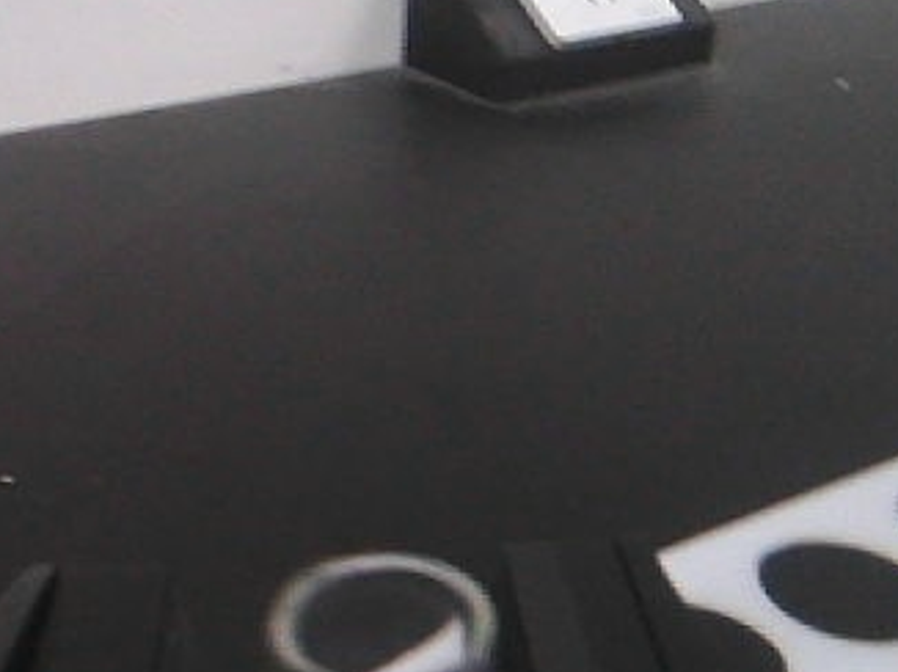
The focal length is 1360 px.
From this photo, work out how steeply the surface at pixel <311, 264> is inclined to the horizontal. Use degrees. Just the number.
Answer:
0
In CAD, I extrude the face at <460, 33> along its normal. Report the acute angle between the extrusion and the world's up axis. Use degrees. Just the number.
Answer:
80
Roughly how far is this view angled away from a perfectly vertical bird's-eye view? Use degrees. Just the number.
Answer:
62
